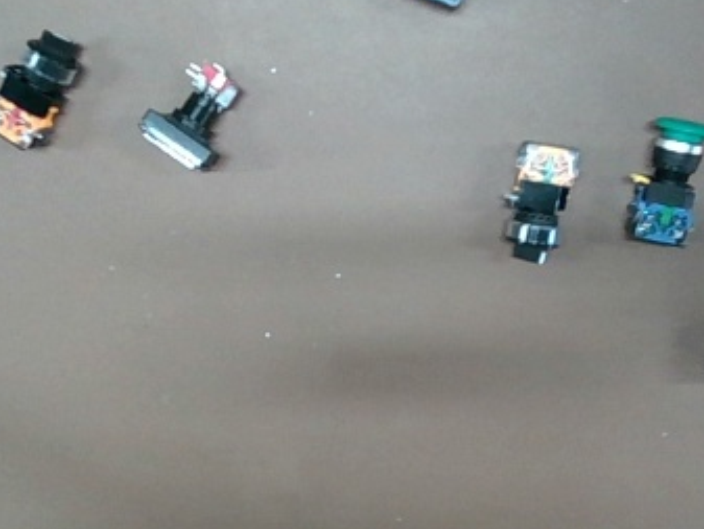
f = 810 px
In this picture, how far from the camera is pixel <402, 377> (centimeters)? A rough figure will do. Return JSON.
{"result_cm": 57}

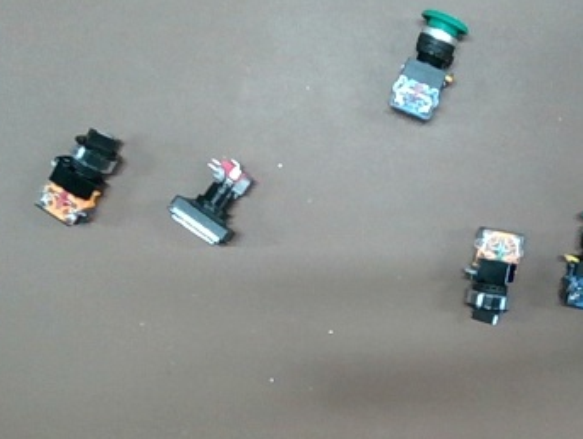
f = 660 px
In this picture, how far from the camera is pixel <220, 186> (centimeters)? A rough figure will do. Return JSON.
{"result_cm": 54}

